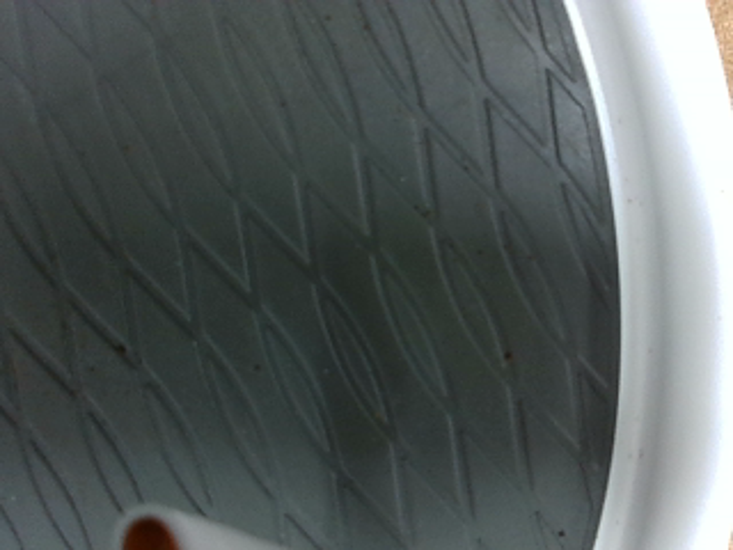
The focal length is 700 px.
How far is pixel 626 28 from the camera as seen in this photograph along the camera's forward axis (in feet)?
0.326

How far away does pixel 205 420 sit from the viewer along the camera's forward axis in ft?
0.351

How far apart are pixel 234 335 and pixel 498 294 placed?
41mm

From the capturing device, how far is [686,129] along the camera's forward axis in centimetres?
9.7

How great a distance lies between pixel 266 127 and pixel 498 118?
0.114 feet

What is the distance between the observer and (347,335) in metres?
0.107

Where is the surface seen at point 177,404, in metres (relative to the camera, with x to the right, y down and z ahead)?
(-0.030, 0.020, 0.107)

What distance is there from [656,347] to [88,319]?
8.4 centimetres

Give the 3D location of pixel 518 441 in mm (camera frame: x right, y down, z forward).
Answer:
(22, 26, 109)

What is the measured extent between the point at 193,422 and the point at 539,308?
5.6cm

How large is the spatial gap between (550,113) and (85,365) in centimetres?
8.0

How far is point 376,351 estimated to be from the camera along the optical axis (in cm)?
10.8

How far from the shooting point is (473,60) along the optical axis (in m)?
0.105

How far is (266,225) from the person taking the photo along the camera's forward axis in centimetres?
10.6

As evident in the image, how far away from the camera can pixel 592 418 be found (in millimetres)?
109

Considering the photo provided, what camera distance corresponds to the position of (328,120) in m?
0.105

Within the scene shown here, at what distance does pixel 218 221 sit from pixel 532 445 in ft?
0.194

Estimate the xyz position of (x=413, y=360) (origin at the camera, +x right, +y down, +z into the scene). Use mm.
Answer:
(5, 13, 108)
